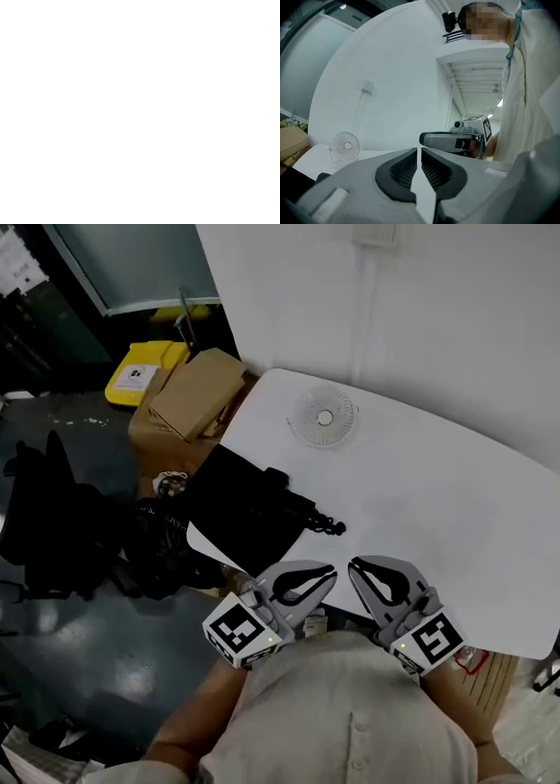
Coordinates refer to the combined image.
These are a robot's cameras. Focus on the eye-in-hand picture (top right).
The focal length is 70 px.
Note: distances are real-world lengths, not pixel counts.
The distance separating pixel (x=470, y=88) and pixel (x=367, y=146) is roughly 294.7 cm.
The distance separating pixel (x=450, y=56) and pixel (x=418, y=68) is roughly 78.5 cm.
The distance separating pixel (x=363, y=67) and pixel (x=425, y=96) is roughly 84.8 cm.
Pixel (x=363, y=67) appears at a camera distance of 44.8 cm.
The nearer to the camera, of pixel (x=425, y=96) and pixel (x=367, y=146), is pixel (x=367, y=146).
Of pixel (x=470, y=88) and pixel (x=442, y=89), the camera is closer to pixel (x=442, y=89).
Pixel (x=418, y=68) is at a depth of 94.3 cm.
